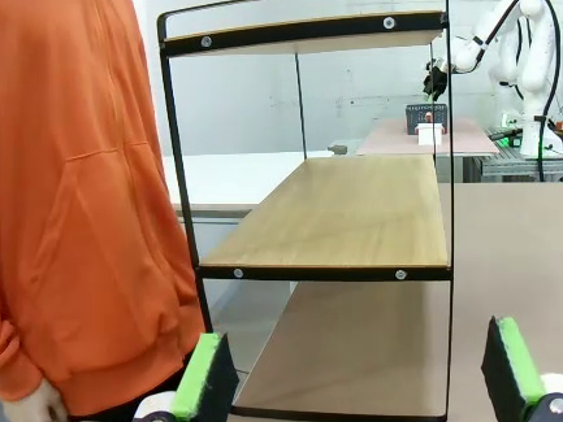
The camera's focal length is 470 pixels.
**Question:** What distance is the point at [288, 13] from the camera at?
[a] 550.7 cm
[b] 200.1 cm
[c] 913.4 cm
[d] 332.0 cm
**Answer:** [d] 332.0 cm

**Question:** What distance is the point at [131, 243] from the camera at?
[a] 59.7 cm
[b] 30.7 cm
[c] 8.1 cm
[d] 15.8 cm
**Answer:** [a] 59.7 cm

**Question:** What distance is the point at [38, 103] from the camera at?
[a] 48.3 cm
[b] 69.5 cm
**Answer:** [a] 48.3 cm

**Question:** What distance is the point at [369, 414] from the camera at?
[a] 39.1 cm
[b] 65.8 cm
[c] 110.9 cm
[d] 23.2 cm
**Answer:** [a] 39.1 cm

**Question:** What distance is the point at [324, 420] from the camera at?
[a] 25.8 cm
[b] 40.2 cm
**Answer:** [b] 40.2 cm

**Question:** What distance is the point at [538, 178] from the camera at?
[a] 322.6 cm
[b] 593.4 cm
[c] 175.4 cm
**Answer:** [c] 175.4 cm

